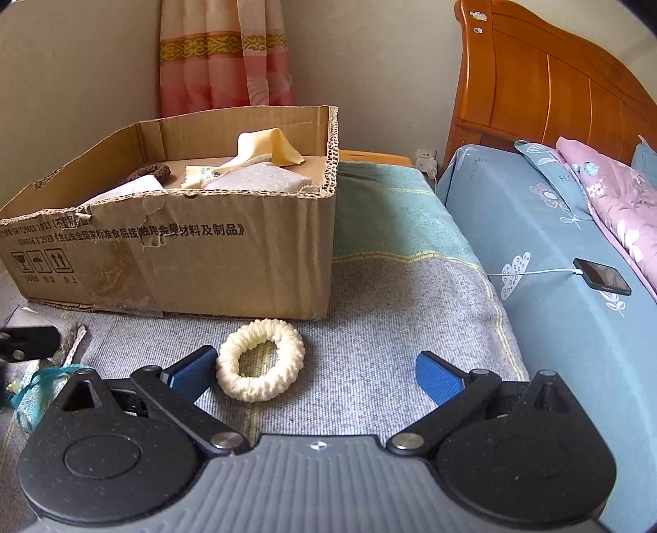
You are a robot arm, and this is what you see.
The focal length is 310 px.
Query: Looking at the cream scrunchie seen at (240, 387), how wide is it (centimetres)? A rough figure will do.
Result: About 4 centimetres across.
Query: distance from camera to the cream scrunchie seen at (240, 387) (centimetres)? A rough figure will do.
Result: Approximately 13 centimetres.
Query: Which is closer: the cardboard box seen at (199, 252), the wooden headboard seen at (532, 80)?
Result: That would be the cardboard box.
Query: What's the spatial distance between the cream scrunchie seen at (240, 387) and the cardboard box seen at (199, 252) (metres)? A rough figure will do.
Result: Straight line: 0.06 metres.
